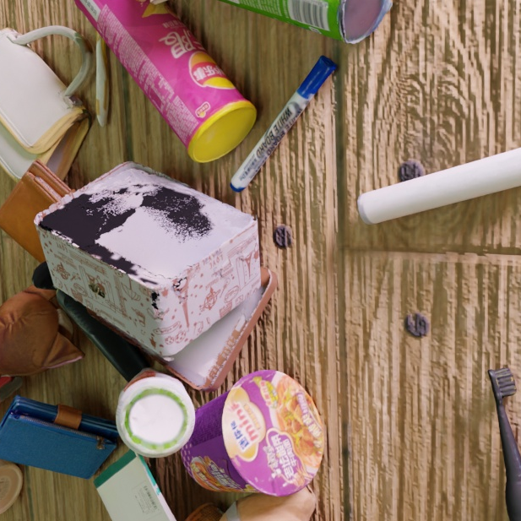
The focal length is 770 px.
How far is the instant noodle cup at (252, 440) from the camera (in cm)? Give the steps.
Edges: (181, 449), (325, 449)
True span ≈ 13.2 cm
Span in the image = 325 - 181 = 144 px
Distance from the camera = focal length × true span / span in the image = 770 × 13.2 / 144 = 70.6 cm
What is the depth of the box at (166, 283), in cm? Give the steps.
Edges: (42, 211), (238, 355)
True span ≈ 23.0 cm
Span in the image = √((238 - 42)² + (355 - 211)²) = 243 px
Distance from the camera = focal length × true span / span in the image = 770 × 23.0 / 243 = 72.9 cm
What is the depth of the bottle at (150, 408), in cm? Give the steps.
Edges: (152, 369), (152, 457)
True span ≈ 8.5 cm
Span in the image = 457 - 369 = 88 px
Distance from the camera = focal length × true span / span in the image = 770 × 8.5 / 88 = 74.4 cm
